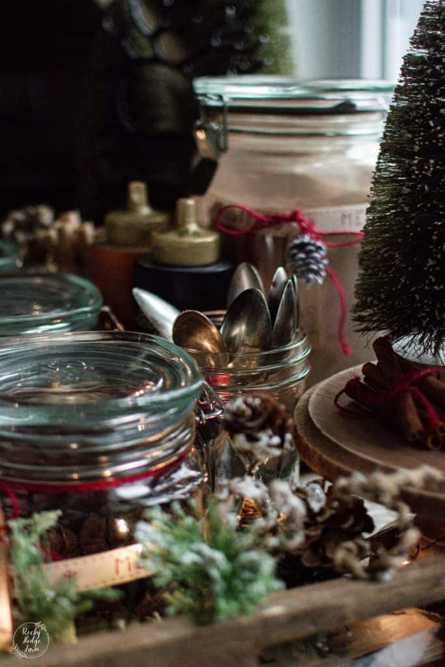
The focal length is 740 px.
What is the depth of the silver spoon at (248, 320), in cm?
54.0
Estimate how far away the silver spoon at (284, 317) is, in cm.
54.2
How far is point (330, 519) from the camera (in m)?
0.42
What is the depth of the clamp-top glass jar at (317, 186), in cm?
71.0
